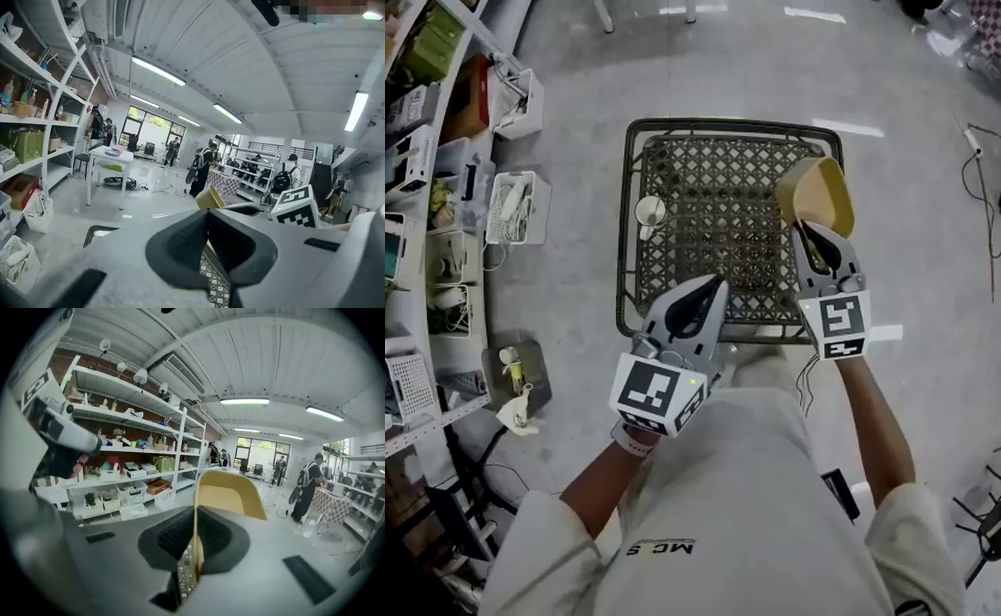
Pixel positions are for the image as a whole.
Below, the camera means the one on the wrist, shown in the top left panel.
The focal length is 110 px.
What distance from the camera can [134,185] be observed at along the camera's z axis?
7.738ft

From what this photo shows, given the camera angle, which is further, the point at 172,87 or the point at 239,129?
the point at 239,129

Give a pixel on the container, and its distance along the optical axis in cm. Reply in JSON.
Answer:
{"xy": [209, 197], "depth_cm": 24.7}

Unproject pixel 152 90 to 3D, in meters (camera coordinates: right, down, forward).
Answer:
(-1.617, -2.488, 3.887)

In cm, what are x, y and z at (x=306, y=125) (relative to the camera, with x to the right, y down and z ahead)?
(345.5, -91.6, 225.0)

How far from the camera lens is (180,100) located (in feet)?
13.650

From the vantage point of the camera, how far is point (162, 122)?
529.3 cm

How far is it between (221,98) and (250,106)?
0.928 meters

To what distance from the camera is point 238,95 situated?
8.628 ft

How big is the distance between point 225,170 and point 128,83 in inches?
186.40

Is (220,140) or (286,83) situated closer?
(286,83)

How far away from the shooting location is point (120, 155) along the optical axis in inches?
63.18

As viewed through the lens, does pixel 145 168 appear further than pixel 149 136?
No

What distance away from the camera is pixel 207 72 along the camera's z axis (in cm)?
215.5

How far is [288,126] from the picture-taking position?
9.435ft

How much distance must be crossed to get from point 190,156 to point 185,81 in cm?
361.8

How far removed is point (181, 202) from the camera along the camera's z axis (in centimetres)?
240.6

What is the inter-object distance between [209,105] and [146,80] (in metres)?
2.373
